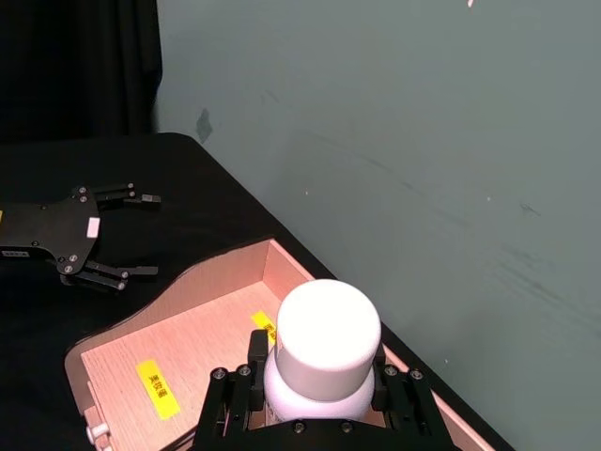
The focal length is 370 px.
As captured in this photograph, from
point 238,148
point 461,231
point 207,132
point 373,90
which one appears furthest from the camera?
point 207,132

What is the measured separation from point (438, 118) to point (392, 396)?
0.319 meters

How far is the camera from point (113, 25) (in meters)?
0.792

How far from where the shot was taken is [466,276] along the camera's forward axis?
392 millimetres

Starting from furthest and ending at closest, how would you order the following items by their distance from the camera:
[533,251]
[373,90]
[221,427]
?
[373,90]
[533,251]
[221,427]

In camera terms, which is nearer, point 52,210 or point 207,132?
point 52,210

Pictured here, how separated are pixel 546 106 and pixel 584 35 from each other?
2.07 inches

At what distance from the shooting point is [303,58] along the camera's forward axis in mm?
505

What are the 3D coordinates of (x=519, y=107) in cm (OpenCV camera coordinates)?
(19.1, -10.2, 31.5)

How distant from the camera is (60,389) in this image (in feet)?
1.110

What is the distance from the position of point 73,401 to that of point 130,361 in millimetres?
101

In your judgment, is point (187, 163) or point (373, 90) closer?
point (373, 90)

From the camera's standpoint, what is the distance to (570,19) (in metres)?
0.276

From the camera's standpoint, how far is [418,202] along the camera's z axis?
41.8 cm

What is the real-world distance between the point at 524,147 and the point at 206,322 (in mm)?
320

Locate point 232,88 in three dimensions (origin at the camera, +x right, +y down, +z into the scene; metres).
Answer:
(-0.118, -0.247, 0.664)

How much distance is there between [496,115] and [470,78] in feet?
0.139

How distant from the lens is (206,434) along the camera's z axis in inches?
4.42

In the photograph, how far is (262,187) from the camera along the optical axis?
66.5 centimetres

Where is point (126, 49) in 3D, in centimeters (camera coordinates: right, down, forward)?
(-38.4, -39.5, 82.0)

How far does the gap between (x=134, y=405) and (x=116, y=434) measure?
0.021m

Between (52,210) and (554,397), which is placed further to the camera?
(554,397)

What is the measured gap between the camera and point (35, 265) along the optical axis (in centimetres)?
45.1
